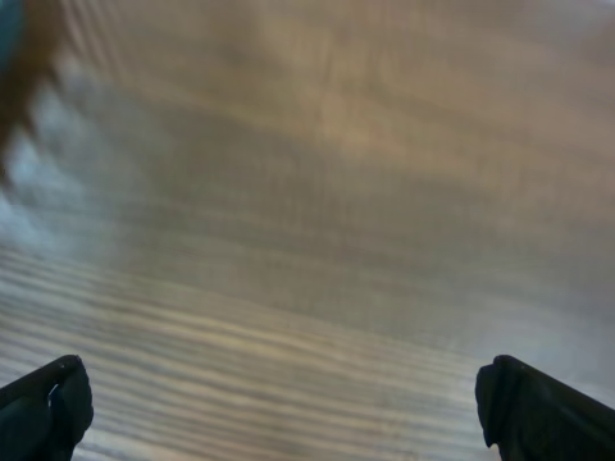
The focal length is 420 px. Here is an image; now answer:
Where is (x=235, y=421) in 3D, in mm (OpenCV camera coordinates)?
(-43, 114, 243)

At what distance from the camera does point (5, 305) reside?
23.1 cm

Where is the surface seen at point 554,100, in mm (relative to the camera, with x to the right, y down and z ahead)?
(208, -110, 358)

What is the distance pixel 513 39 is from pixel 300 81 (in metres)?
0.200

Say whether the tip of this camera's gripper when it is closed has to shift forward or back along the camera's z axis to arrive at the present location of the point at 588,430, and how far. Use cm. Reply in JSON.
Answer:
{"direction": "back", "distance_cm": 2.8}

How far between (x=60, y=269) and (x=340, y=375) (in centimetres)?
18.3

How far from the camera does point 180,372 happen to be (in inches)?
9.57

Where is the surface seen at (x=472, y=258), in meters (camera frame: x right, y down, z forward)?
(0.118, 0.020, 0.304)

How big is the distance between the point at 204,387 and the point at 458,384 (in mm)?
165

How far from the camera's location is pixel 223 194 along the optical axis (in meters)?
0.275

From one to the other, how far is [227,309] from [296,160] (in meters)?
0.113

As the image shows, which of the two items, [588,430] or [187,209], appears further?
[187,209]

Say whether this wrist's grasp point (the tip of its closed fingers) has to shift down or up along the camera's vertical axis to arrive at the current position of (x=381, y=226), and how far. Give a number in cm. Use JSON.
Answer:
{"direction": "up", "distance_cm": 3.7}

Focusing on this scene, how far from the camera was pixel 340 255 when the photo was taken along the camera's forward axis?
283 mm

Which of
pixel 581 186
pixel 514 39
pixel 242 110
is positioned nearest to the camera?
pixel 242 110

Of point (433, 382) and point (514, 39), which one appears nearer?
point (433, 382)

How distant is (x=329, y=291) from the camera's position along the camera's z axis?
0.275 meters

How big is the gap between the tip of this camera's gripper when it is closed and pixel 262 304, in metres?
0.171

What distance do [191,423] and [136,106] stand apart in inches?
8.10

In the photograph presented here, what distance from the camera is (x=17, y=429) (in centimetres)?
7.0

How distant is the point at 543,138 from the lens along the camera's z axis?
34.6 centimetres

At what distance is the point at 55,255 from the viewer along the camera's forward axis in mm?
243

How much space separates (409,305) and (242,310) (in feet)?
0.369

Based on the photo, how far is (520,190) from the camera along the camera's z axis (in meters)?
0.328

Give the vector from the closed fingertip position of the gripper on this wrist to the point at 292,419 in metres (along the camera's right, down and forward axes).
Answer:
(-0.004, 0.081, 0.156)

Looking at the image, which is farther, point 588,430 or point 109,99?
point 109,99

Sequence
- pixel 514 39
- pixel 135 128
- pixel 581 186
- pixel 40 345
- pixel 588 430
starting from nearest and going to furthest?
pixel 588 430
pixel 40 345
pixel 135 128
pixel 581 186
pixel 514 39
